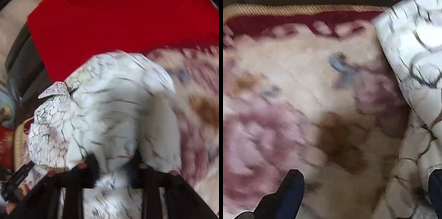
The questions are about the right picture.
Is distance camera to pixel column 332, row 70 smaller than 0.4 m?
yes
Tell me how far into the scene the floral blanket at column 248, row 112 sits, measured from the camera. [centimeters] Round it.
Roughly 26 cm from the viewpoint.
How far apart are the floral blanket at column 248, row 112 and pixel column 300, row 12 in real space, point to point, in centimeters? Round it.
roughly 20 cm
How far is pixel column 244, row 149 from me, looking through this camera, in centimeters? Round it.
I'd estimate 23 cm.
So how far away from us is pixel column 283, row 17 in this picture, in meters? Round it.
Estimated at 0.36 m.
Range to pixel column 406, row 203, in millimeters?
Around 118 mm.
